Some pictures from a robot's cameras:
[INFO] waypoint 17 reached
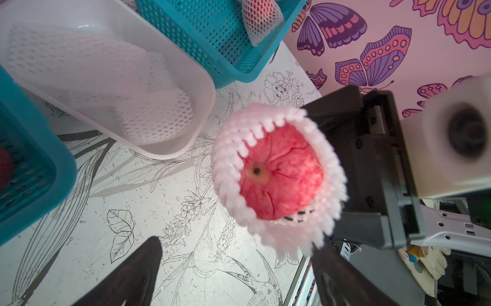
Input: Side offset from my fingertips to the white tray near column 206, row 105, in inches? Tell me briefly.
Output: 2.0 inches to the left or so.
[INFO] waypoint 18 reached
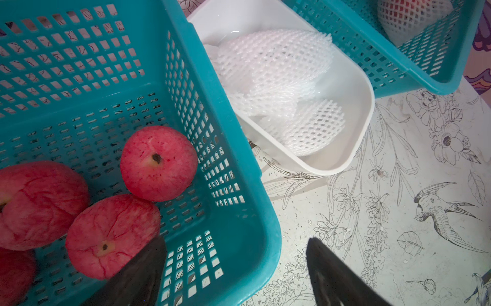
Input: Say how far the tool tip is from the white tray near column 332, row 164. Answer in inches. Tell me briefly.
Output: 6.2 inches in a straight line.
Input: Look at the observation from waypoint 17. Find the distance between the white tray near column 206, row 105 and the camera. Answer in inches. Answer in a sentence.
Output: I'd estimate 11.0 inches.
